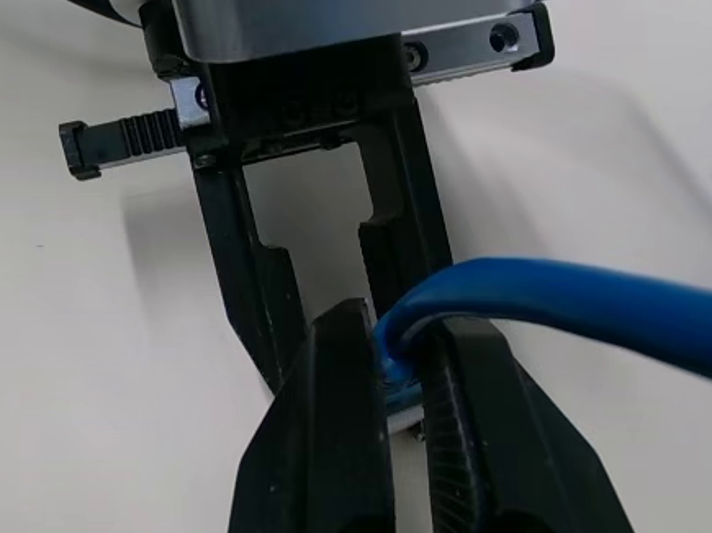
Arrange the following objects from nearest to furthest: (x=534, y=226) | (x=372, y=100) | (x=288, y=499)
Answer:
(x=288, y=499) < (x=372, y=100) < (x=534, y=226)

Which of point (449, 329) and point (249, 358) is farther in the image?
point (249, 358)

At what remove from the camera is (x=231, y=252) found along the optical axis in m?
0.130

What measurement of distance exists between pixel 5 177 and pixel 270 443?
0.470 feet

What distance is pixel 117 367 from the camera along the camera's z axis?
0.485ft

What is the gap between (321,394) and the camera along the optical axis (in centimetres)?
7.0

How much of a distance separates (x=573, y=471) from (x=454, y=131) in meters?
0.140

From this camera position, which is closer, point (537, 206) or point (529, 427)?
point (529, 427)

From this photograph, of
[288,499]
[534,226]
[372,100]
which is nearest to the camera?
[288,499]

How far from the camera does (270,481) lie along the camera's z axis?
63 millimetres

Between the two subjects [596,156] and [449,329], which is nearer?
[449,329]

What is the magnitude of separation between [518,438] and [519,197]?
0.126 m

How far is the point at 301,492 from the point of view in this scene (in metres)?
0.061

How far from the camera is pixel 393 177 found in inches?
5.14

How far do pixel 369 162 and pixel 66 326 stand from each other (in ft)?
0.271

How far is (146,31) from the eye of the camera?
12.3 cm

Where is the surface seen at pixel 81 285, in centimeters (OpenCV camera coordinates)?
(-6.9, 0.5, 15.8)

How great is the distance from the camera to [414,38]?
12.7cm

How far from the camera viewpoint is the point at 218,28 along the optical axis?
0.076 m

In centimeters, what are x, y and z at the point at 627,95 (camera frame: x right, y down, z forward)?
(8.3, -5.3, 20.0)

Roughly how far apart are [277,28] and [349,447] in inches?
1.94

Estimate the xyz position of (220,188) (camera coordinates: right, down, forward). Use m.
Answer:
(-0.027, -0.016, 0.128)
